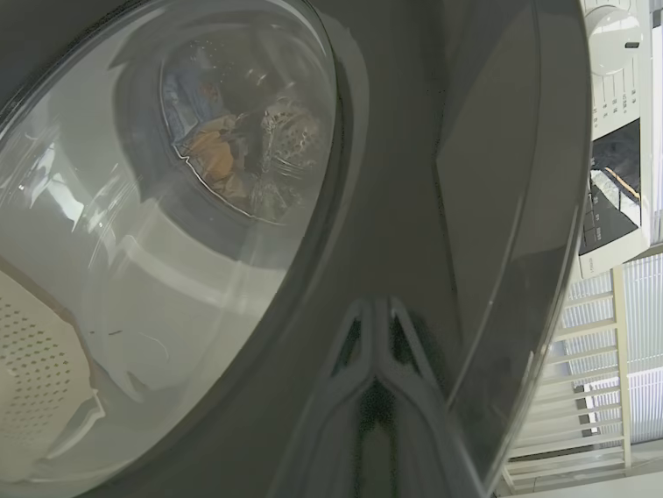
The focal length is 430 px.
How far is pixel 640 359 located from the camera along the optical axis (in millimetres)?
1555

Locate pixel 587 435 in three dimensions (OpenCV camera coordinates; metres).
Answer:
(1.148, 0.846, 1.783)

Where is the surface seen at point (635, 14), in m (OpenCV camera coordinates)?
(0.232, -0.181, 0.285)

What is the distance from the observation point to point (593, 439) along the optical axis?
1.79 m

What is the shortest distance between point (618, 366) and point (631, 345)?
0.10 meters

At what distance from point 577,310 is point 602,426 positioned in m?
0.74

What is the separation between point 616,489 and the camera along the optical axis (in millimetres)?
1725

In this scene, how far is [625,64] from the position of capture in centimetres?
31.7

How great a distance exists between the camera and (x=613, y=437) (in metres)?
1.76

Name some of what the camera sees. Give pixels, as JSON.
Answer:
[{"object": "glossy door", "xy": [442, 147]}]

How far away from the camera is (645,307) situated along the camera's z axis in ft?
4.67

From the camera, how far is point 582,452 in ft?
6.05

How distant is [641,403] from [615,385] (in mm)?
273

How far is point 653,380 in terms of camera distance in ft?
5.29
